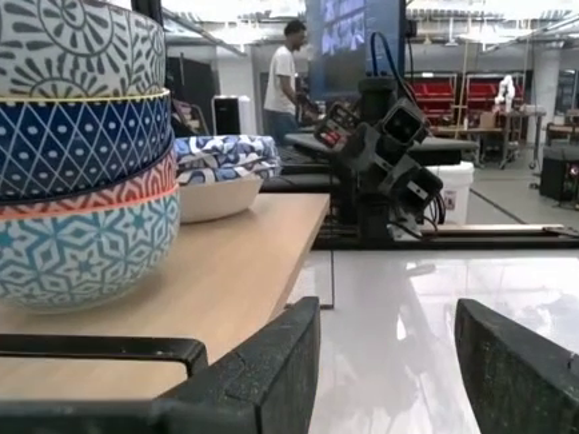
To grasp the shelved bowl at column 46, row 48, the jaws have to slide left.
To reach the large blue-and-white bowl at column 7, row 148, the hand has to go left.
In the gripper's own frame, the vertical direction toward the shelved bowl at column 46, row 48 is up.
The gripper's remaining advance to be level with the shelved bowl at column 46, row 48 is 3 inches.
